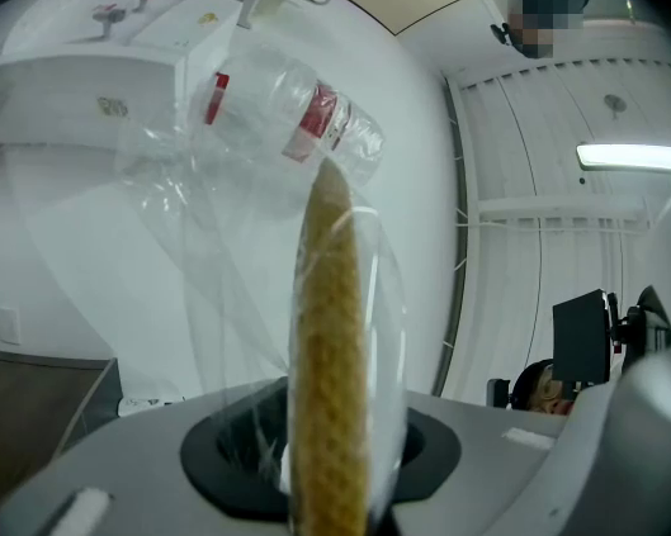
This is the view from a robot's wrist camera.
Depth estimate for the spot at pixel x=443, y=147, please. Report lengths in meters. ~1.472 m.
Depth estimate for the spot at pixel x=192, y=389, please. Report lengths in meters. ~0.370 m.
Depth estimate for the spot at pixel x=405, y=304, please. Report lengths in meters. ~1.012 m.
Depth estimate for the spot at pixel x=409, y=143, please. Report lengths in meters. ~1.063 m.
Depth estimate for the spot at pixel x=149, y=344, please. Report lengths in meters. ~0.315 m.
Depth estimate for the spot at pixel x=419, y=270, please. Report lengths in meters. ~1.106 m.
